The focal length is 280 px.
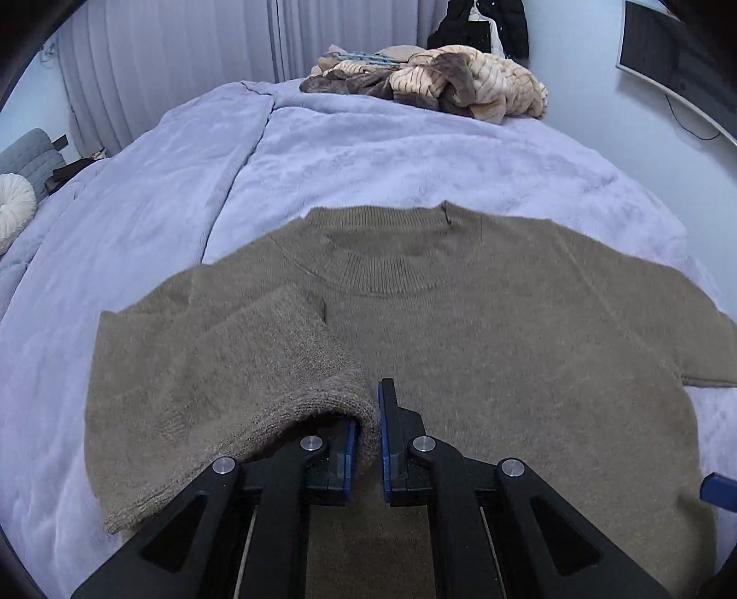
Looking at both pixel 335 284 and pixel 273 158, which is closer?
pixel 335 284

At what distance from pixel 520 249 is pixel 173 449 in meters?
0.28

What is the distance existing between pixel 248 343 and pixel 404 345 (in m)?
0.09

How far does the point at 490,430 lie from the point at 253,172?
37.5cm

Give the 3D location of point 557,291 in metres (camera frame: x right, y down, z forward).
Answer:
(0.145, -0.017, 0.187)

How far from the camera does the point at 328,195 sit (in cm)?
26.2

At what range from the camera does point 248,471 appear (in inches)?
2.62

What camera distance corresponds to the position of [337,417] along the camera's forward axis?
97 mm

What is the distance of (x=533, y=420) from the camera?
0.437 ft

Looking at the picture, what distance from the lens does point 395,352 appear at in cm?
16.3

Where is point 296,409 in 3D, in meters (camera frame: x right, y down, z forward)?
(-0.027, 0.034, 0.097)

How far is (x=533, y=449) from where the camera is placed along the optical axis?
12.3cm

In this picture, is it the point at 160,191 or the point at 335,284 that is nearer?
the point at 335,284

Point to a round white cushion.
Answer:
(14,207)

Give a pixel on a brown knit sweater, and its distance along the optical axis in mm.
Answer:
(484, 332), 170 mm

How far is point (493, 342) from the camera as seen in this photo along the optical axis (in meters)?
0.17

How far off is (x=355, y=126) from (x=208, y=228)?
27.1 centimetres

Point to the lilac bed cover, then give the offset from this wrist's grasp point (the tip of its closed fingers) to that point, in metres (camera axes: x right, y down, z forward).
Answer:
[368,152], offset (-0.003, -0.223, 0.163)

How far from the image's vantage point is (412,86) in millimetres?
440

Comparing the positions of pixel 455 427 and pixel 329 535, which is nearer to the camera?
pixel 329 535
